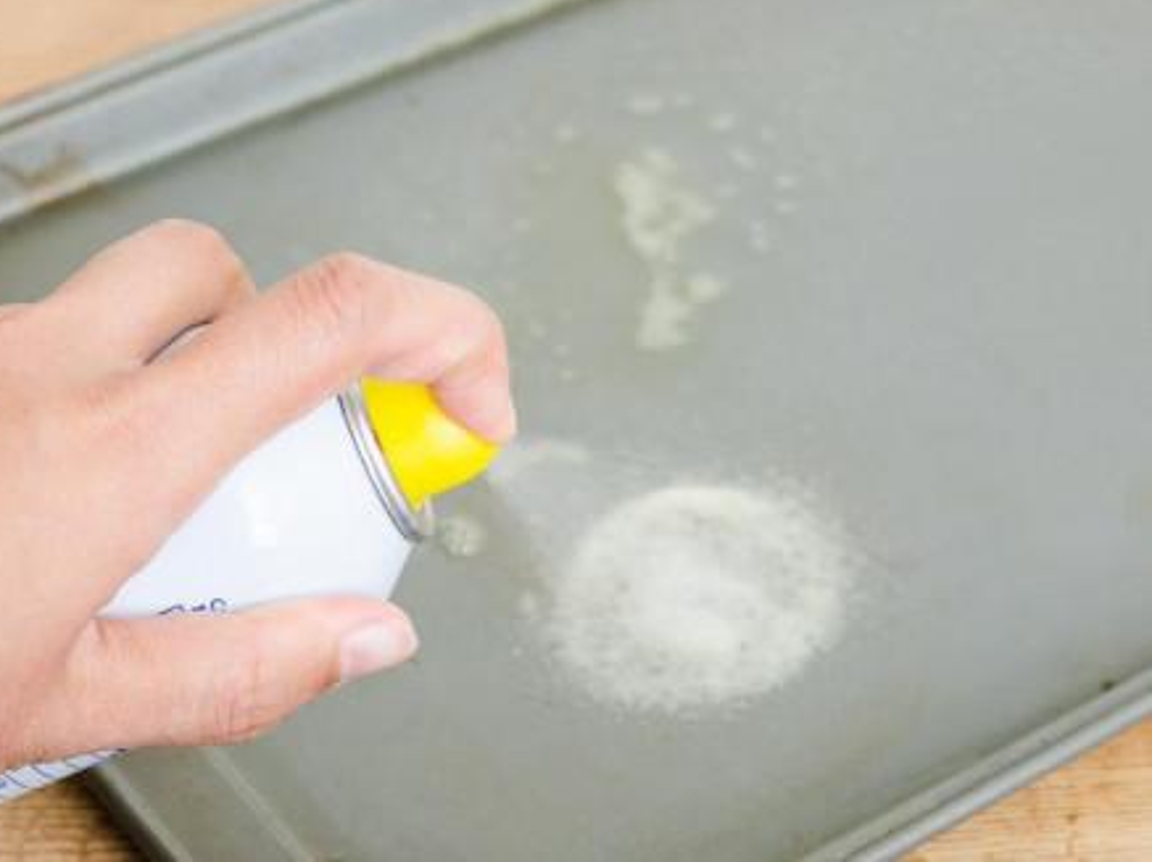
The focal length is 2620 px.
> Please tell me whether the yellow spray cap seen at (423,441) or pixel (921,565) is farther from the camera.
pixel (921,565)
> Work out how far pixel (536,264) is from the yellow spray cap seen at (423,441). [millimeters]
206 mm
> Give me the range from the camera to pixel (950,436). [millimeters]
682 mm
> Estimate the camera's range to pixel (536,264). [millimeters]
719 mm
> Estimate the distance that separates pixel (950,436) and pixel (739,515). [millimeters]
62 mm
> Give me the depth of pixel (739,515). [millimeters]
664 mm
